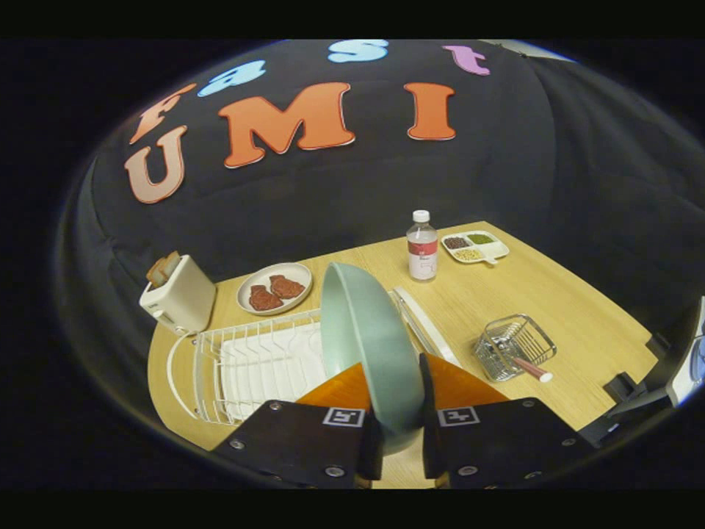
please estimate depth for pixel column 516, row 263 50 centimetres.
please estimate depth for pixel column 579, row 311 31 centimetres.
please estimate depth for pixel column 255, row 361 39 centimetres.
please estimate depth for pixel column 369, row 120 56 centimetres.
